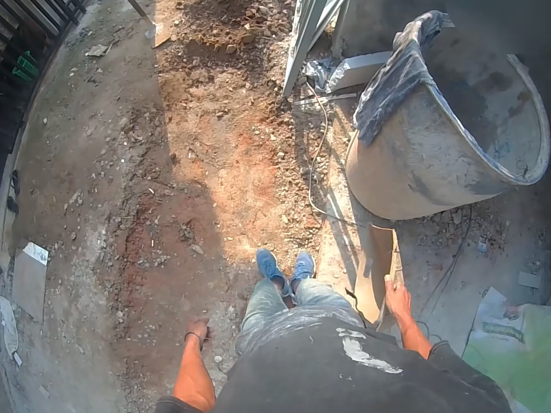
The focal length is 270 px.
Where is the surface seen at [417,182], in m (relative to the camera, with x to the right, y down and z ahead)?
(0.450, -0.072, 0.766)

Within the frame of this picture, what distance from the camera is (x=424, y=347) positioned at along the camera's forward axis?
42.9 centimetres

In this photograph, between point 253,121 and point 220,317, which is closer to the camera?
point 220,317

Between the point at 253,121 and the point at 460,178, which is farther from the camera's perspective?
the point at 253,121

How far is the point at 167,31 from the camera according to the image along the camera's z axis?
1.562m

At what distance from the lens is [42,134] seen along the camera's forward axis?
137.9 cm

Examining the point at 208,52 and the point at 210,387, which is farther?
the point at 208,52

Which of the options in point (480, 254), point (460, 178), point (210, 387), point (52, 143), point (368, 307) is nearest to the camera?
point (210, 387)

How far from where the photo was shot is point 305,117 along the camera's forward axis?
1.537 metres

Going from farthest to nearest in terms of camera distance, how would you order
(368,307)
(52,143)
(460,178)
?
(52,143), (368,307), (460,178)

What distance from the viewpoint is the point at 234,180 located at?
5.054 feet

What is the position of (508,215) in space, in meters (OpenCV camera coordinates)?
(1.542, 0.081, 1.279)

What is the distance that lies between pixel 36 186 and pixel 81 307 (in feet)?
3.037

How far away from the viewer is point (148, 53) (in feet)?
5.095

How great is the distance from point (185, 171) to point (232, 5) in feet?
4.259

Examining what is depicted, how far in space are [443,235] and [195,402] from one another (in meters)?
1.462

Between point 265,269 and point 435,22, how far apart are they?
1.311 m

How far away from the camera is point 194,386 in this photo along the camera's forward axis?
0.393 meters

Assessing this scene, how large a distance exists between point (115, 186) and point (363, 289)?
146.2 cm

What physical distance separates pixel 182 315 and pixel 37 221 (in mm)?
1249

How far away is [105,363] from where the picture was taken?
1.273 m

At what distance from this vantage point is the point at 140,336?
1.392 m

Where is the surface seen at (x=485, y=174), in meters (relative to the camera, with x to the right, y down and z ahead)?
(0.536, -0.074, 0.528)
